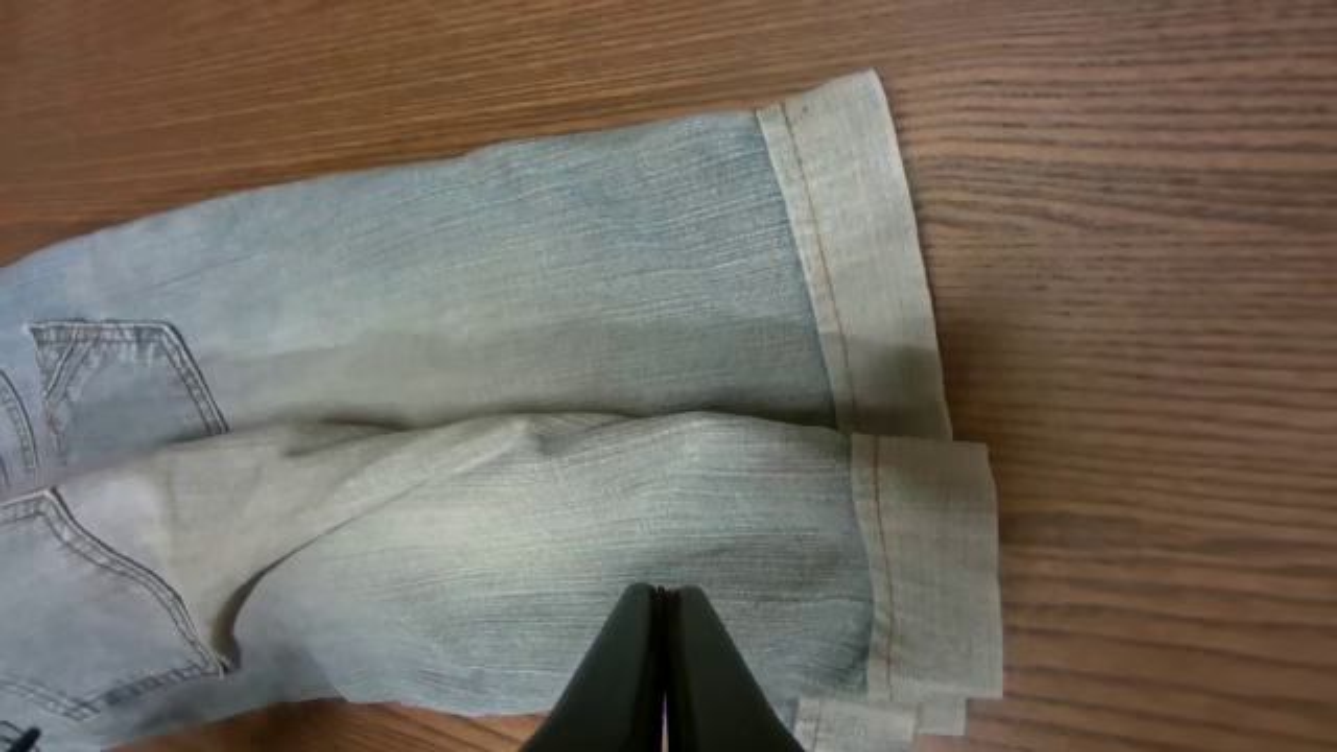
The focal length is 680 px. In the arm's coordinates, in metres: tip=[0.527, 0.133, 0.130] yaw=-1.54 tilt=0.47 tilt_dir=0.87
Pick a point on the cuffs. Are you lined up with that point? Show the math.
Cuffs: pixel (888, 397)
Spot straight below the gripper: (804, 441)
Gap right in the picture ≈ 0.023 m
Gap up in the picture ≈ 0.013 m
Picture right, in the arm's axes = (cos(yaw), sin(yaw)) = (cos(-1.54), sin(-1.54)) = (0.031, -1.000)
Picture up, in the arm's axes = (-sin(yaw), cos(yaw)) = (1.000, 0.031)
Move = gap right × picture right + gap up × picture up = 0.023 × (0.031, -1.000) + 0.013 × (1.000, 0.031) = (0.014, -0.023) m
Goal = tip + move = (0.527, 0.133) + (0.014, -0.023) = (0.541, 0.110) m
Distance to move = √(0.014² + (-0.023)²) = 0.027 m
Lined up (within 0.02 m)? 0.027 ≥ 0.02, so no
